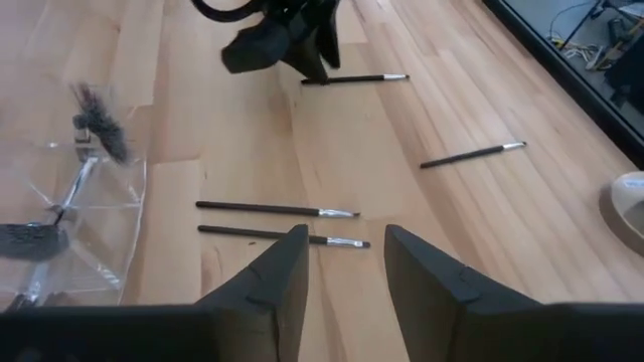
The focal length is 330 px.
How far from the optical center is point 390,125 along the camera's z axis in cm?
36.3

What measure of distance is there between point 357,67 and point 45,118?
341 millimetres

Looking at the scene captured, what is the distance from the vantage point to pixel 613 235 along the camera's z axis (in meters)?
0.31

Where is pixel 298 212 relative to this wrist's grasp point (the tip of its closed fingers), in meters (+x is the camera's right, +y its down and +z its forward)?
(-0.029, 0.007, 0.176)

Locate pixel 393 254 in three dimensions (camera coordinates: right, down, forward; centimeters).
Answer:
(2.2, 2.1, 9.6)

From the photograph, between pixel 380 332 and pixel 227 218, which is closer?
pixel 380 332

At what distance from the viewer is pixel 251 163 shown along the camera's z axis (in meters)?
0.31

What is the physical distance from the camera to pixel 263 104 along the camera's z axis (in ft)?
1.18

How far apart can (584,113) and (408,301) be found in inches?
18.91

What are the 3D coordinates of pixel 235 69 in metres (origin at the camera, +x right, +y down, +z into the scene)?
(-0.070, -0.095, 0.273)

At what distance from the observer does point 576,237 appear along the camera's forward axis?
1.009 ft

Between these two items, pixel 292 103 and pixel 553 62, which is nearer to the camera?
pixel 292 103

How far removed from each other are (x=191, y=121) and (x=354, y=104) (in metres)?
0.18

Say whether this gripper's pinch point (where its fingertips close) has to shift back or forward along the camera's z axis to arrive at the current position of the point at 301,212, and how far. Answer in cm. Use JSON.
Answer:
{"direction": "forward", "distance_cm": 17.7}

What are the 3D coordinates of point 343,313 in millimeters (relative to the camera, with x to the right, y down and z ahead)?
(18, 97, 244)

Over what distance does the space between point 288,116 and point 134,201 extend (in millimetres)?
170

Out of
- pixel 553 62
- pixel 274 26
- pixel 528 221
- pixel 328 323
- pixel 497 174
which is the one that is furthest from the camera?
pixel 553 62

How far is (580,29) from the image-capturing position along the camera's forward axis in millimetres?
2361

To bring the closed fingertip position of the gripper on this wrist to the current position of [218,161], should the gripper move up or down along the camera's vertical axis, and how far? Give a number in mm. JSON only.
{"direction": "up", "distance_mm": 39}

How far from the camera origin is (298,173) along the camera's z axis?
1.022 feet

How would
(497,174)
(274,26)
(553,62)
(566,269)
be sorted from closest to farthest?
(274,26) < (566,269) < (497,174) < (553,62)

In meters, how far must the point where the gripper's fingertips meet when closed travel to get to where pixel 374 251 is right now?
0.17

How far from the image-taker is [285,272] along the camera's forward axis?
0.230 feet

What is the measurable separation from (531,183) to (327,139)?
0.718ft

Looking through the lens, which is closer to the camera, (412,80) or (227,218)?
(227,218)

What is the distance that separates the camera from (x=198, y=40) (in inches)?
16.14

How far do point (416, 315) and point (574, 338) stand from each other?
46 mm
